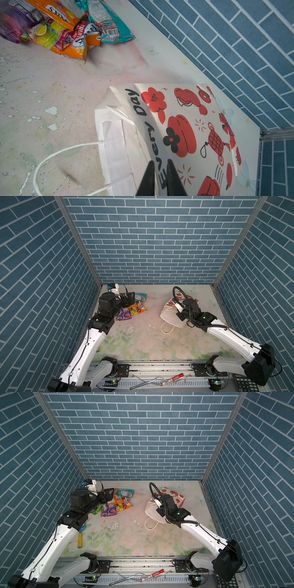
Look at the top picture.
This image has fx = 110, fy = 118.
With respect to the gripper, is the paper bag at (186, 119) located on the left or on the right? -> Right, no doubt.
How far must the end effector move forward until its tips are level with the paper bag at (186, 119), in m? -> 0.088 metres.
